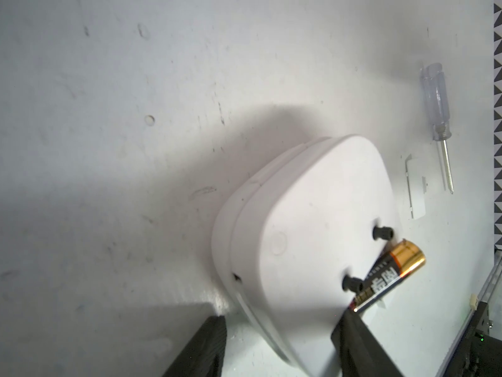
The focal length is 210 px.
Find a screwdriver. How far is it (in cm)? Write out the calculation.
Position in the image: (433, 75)
Endpoints: (431, 64), (447, 182)
Size in pixels = sqrt((447 - 431)^2 + (182 - 64)^2) = 119 px
Real size ≈ 13.4 cm
Depth = focal length * real size / size in pixels = 210 * 13.4 / 119 = 23.6 cm
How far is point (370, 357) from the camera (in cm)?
6.5
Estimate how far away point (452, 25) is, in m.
0.26
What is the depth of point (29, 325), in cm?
6.4
